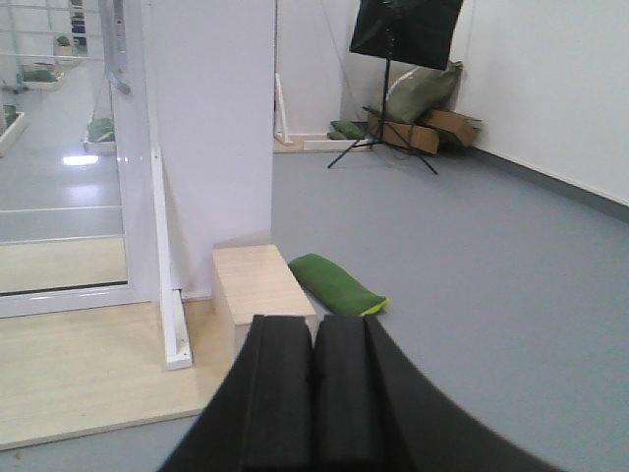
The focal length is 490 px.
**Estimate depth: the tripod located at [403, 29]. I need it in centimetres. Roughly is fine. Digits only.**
368

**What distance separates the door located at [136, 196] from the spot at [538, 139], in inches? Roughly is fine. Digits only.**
117

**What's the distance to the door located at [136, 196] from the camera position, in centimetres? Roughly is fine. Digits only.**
159

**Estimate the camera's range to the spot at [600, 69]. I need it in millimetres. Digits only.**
3037

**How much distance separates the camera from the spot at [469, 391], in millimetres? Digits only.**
1452

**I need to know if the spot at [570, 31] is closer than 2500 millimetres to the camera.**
no

